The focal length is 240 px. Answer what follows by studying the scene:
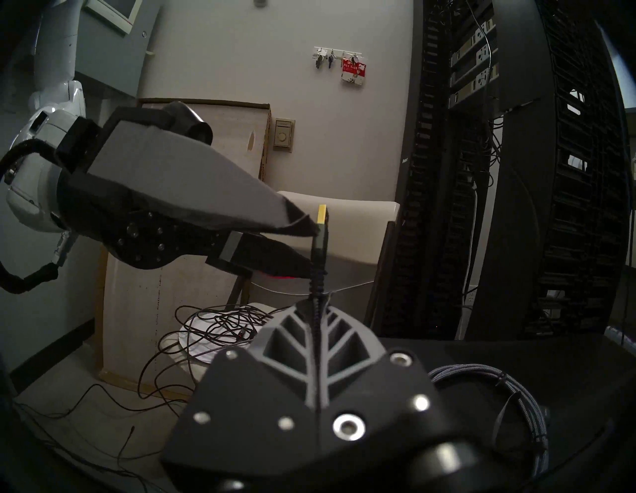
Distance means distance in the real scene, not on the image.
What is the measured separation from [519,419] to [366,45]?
1.35 metres

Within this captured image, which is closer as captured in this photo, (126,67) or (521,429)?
(521,429)

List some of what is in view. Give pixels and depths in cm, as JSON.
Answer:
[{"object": "metal USB plug", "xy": [321, 214], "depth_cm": 12.5}]

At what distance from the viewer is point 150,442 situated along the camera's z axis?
648 mm

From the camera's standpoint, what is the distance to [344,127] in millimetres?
1052

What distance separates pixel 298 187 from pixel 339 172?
198mm

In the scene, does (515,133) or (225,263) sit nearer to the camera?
(225,263)

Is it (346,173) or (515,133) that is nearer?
(515,133)

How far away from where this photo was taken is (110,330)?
91.0 cm

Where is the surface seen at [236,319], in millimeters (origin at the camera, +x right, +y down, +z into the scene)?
(-237, 239, 713)

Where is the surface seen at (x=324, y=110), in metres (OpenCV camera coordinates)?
(0.046, -0.579, 1.041)

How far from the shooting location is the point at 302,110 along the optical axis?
103.8cm

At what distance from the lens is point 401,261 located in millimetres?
1032

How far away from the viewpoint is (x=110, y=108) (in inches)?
38.11

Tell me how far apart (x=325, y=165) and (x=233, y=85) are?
1.807 ft

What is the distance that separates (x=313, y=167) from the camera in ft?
3.52

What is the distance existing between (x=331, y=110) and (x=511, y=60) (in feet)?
2.54

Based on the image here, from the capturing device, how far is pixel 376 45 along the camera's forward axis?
1.00m
